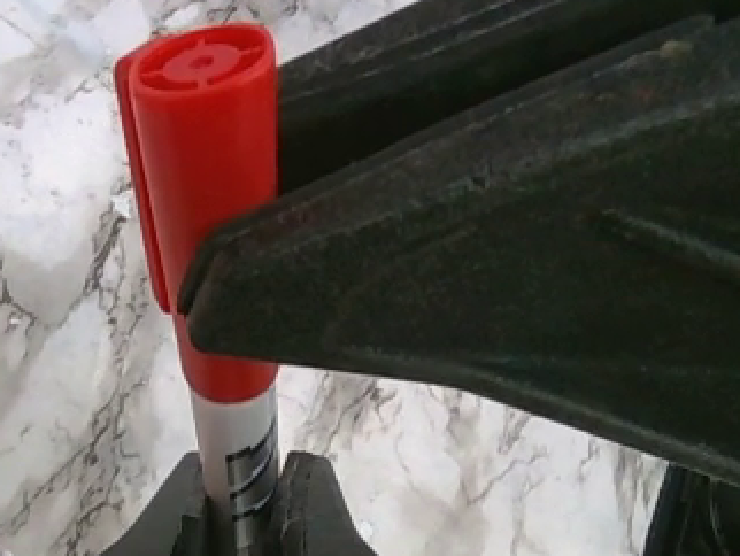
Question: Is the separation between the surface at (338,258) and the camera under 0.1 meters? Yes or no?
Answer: yes

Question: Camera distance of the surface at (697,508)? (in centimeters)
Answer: Roughly 48.2 centimeters from the viewpoint.

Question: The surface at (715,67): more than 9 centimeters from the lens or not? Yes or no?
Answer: no

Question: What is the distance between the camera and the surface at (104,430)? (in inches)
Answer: 10.8 inches.

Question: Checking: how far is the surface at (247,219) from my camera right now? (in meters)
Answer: About 0.077 meters from the camera.

